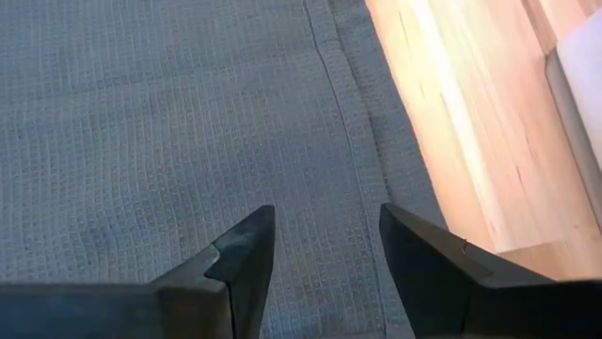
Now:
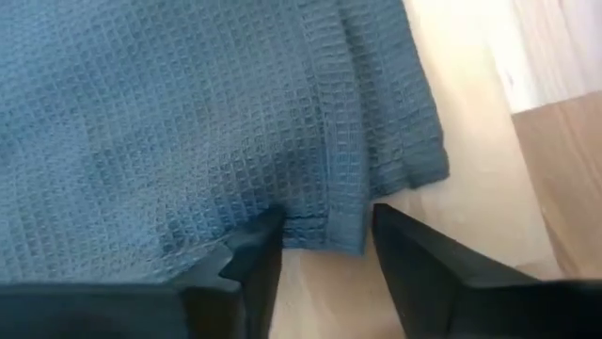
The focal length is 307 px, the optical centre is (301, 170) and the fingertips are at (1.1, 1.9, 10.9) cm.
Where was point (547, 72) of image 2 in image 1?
[516, 225]
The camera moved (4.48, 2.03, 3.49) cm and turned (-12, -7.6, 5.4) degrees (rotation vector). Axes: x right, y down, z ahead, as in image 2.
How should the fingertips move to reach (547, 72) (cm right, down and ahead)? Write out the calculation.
Match in image 1: (516, 225)
Lens distortion: small
With the camera's turn undone = (516, 225) rotated by (12, 7.6, -5.4) degrees = (583, 138)
Parallax in y = 138 - 72 = 66 px
Pixels from centre = 138 - 170 = -32 px
Depth = (focal length * move down - pixels from centre * move ahead) / parallax = (307 * 2.03 - (-32) * 3.49) / 66 = (623.21 - (-111.68)) / 66 = 734.89 / 66 = 11.1 cm
Right of the camera ≈ 9.1 cm
Down from the camera ≈ -3.6 cm
From the fingertips = (right, down, depth) - fingertips = (9.1, -3.6, 11.1) - (1.1, 1.9, 10.9) = (8.0, -5.5, 0.2) cm
Between the fingers? no
